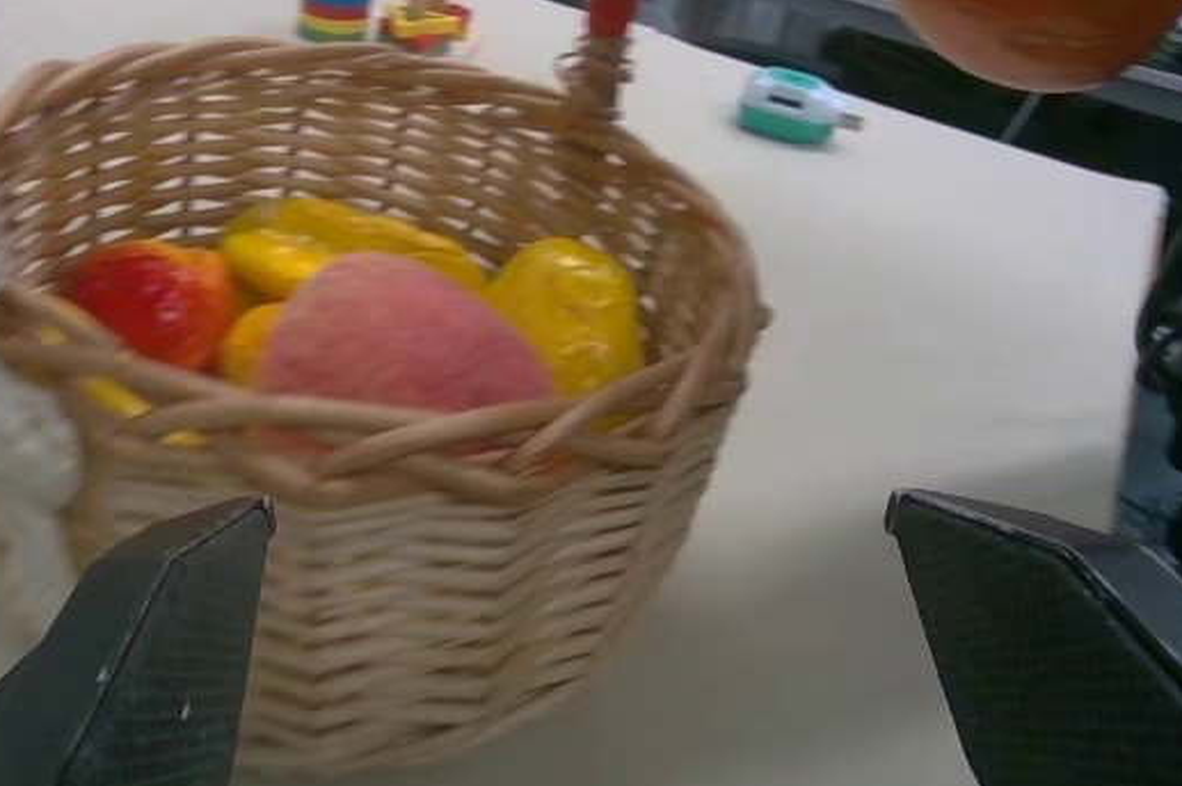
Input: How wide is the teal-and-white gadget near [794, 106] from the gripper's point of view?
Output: Probably around 1.9 inches.
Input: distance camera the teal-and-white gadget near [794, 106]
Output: Maybe 23.8 inches.
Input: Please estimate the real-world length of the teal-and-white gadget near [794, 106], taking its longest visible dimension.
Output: I'd guess 3.5 inches.
